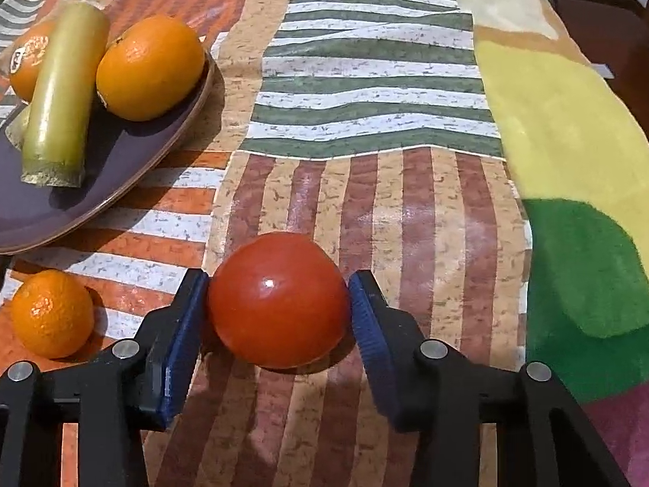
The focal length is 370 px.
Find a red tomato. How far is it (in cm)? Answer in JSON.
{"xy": [279, 300], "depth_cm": 9.8}
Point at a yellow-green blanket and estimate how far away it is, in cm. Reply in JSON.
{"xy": [583, 184], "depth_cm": 13.7}
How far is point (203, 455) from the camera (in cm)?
9.6
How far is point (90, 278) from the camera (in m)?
0.15
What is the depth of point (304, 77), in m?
0.20
